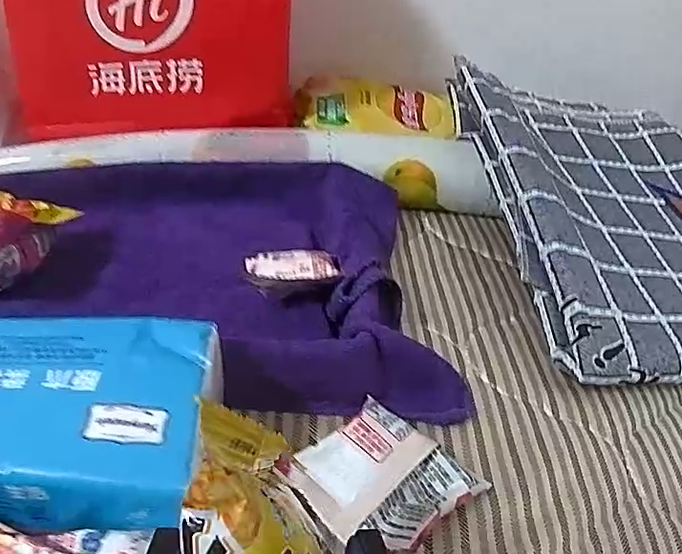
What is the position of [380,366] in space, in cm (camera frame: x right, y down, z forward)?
(1.8, 4.0, 26.3)

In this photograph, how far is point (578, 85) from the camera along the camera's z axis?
55.9 centimetres

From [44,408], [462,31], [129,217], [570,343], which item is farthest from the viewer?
[462,31]

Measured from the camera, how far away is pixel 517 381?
0.304 metres

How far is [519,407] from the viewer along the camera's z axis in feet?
0.943

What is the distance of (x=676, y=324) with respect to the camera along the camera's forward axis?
0.318 metres

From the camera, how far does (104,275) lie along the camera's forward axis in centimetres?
34.2

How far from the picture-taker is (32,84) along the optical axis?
43.0cm

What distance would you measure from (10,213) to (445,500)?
0.286 meters

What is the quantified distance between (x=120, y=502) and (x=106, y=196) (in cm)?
29.7

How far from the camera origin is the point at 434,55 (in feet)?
1.783

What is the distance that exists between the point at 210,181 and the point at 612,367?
29.2cm

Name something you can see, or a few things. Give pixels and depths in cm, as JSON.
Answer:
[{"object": "folded checked cloth", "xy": [639, 222], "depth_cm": 40.2}, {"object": "blue tissue pack", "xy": [26, 413], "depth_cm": 17.6}, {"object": "yellow packet", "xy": [372, 107], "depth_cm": 50.9}, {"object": "white sachets", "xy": [381, 470], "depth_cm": 21.9}]

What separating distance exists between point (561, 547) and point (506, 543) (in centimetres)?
2.6

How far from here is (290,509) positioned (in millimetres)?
109

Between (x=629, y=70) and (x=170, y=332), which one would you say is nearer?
(x=170, y=332)

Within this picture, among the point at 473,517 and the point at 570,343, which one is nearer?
the point at 473,517

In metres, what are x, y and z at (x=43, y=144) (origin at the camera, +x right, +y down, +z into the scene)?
(-0.228, -0.114, 0.416)
